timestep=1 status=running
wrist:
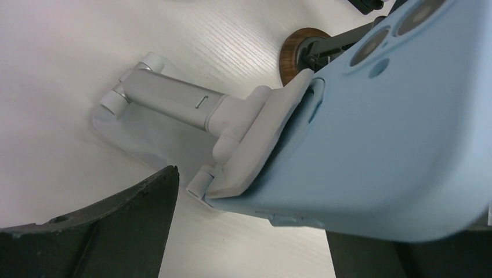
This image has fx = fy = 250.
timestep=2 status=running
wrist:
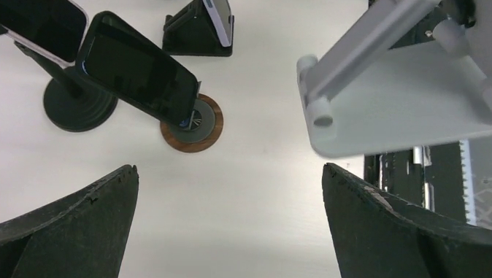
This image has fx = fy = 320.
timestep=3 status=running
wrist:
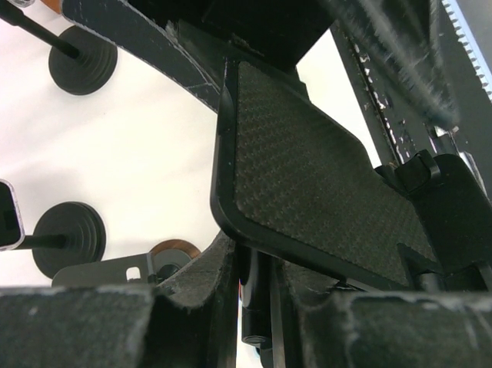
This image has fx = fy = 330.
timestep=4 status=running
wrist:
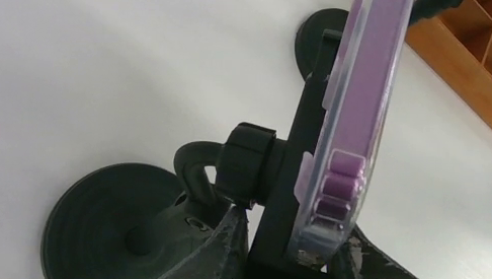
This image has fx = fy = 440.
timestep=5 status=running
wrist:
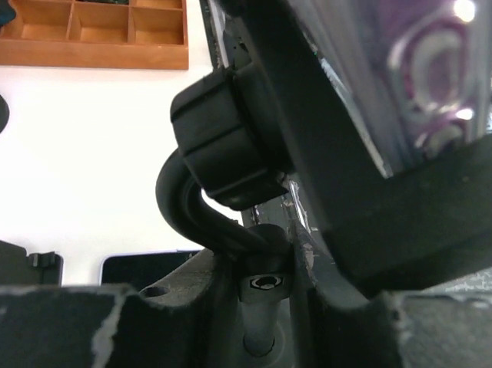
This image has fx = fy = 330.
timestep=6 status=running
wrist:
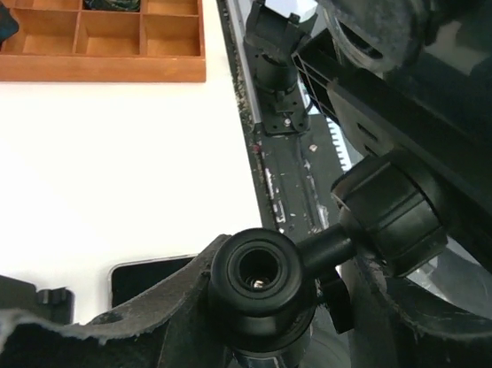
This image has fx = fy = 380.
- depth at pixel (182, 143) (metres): 0.549
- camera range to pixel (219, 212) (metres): 0.503
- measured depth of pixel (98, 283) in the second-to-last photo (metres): 0.403
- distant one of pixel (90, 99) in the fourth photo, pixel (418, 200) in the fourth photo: pixel (418, 200) in the fourth photo
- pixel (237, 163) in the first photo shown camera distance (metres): 0.096
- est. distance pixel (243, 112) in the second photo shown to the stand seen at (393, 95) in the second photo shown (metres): 0.324
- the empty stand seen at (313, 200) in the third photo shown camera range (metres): 0.086
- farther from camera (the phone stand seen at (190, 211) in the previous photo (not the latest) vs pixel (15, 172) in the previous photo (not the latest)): pixel (15, 172) in the previous photo (not the latest)
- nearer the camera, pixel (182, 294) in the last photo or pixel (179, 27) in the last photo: pixel (182, 294) in the last photo
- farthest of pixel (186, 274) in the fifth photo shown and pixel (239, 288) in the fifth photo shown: pixel (239, 288) in the fifth photo shown
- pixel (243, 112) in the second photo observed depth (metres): 0.475
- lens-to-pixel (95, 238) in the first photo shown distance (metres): 0.068
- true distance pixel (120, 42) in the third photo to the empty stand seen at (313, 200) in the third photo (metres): 0.098
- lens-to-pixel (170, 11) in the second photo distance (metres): 0.532
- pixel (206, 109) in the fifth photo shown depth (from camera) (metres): 0.078
